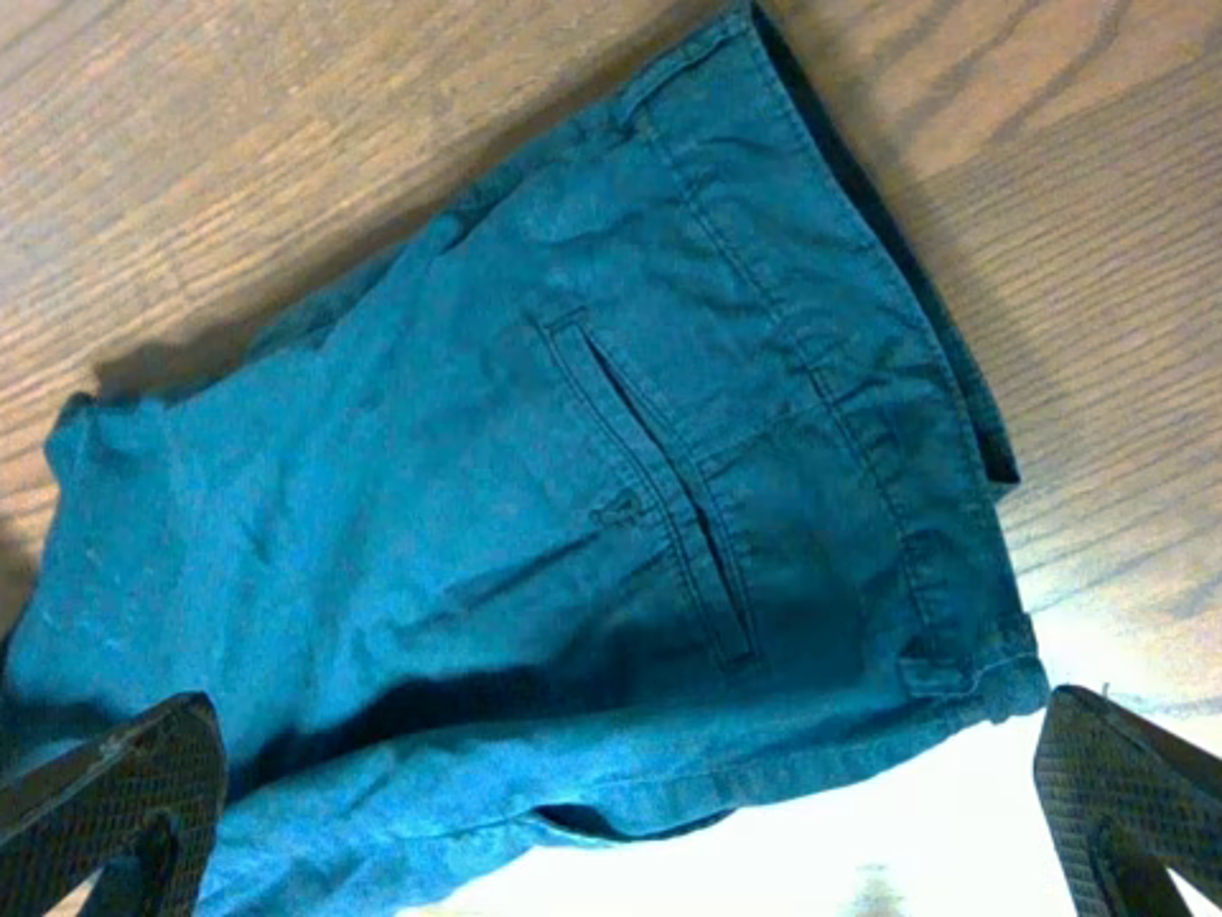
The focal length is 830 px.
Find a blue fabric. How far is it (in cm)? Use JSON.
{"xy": [556, 548], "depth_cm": 33.4}
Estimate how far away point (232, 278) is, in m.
0.351
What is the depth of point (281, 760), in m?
0.387
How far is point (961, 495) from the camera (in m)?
0.278
